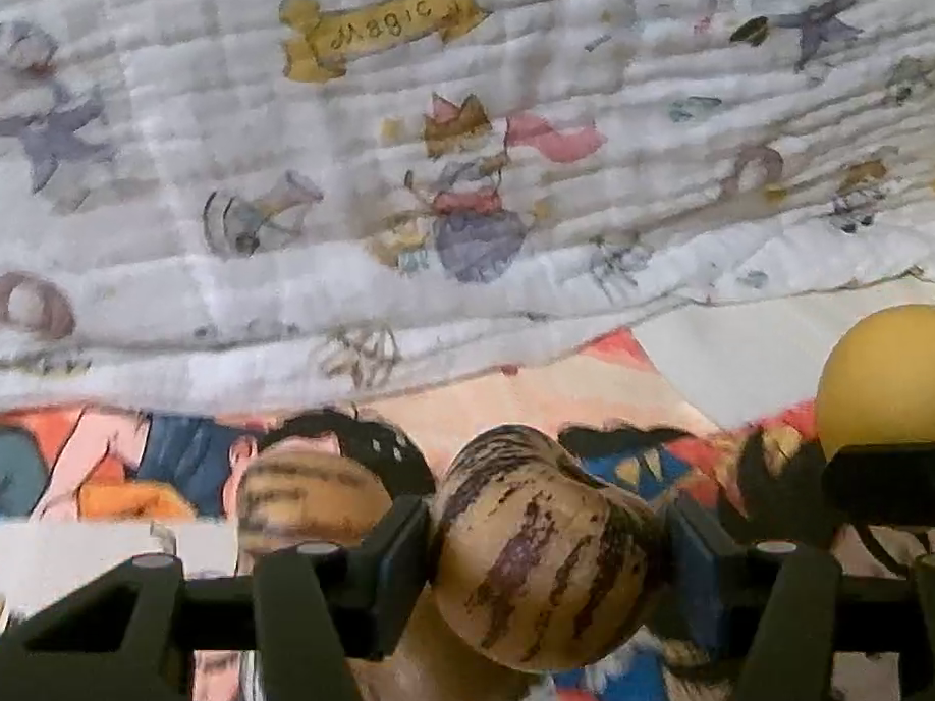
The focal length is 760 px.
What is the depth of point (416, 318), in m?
0.298
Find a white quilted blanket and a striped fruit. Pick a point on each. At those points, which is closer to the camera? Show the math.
White quilted blanket: pixel (214, 18), depth ≈ 21.3 cm
Striped fruit: pixel (548, 561), depth ≈ 12.9 cm
Compare the depths: 12.9 < 21.3
Closer: striped fruit
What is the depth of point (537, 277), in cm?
31.6
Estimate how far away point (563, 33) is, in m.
0.261
